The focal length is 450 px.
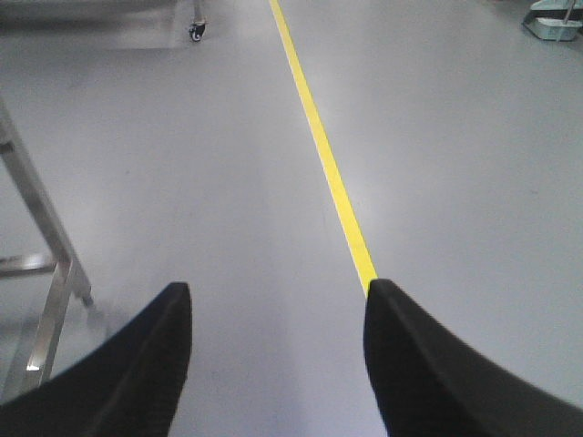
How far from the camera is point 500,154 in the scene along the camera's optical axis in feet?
5.773

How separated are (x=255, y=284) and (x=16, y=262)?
0.617 meters

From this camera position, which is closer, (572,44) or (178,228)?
(178,228)

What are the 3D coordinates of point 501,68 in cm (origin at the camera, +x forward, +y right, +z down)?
(228.1, 111.1, -65.2)

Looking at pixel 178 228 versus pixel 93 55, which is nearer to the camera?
pixel 178 228

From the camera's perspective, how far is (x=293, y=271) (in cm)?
134.0

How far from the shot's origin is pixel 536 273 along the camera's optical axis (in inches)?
52.74

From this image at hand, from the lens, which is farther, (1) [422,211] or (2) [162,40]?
(2) [162,40]

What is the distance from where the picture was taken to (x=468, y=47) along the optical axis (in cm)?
245.3

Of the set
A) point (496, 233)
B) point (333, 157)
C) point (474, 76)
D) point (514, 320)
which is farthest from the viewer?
point (474, 76)

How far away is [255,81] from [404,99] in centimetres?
71.1

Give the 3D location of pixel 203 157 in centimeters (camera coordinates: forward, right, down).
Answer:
(174.2, -29.8, -15.6)

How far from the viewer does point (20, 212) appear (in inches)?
59.82

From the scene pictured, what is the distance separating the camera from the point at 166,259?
137.6 centimetres

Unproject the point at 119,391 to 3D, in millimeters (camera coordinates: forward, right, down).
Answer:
(88, -31, 37)

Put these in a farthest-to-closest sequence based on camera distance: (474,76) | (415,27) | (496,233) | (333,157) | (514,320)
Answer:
(415,27), (474,76), (333,157), (496,233), (514,320)

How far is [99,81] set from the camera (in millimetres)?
2180

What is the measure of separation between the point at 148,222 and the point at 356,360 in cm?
79.1

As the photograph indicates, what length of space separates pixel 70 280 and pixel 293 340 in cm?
57.4

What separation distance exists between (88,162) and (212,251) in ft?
2.240

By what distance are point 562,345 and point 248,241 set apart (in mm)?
905

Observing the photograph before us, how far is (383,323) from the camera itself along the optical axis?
5.24 inches

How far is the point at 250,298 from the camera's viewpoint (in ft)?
4.184
